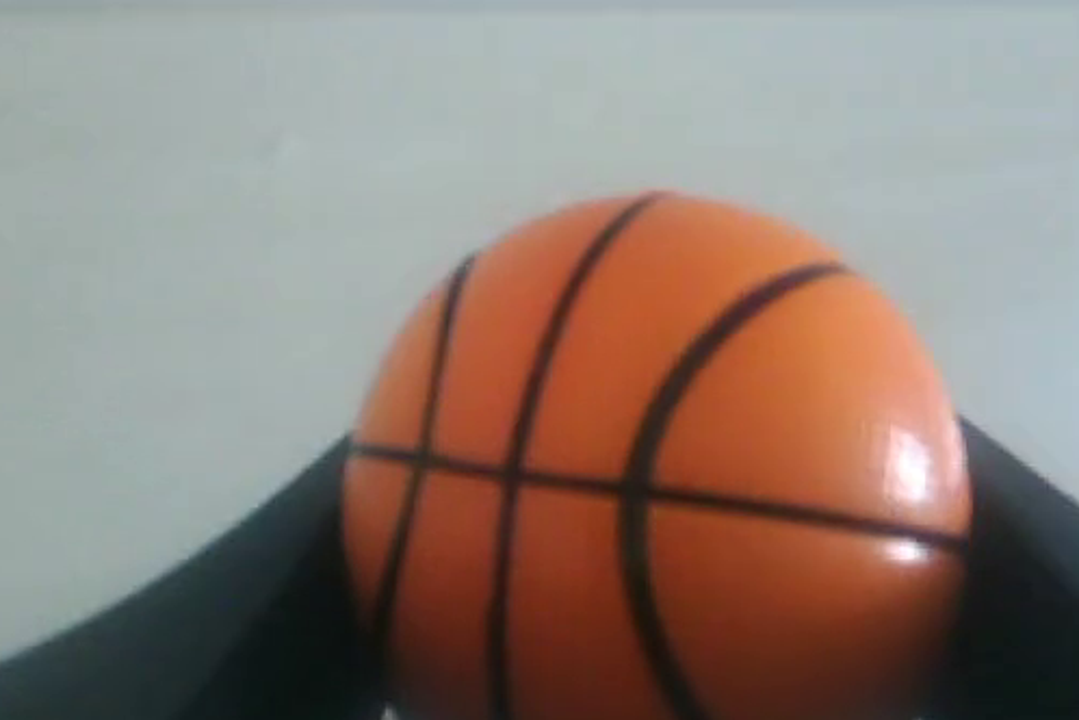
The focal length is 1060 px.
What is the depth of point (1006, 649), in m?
0.086
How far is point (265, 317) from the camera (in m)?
0.260
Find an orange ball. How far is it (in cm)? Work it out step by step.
Pixel: (659, 489)
Endpoints: (343, 496), (969, 510)
Apparent size = √((969 − 343)² + (510 − 496)²) = 626 px
True size ≈ 5.4 cm
Depth = focal length × true size ÷ apparent size = 1060 × 5.4 ÷ 626 = 9.1 cm
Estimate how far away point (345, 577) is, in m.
0.091
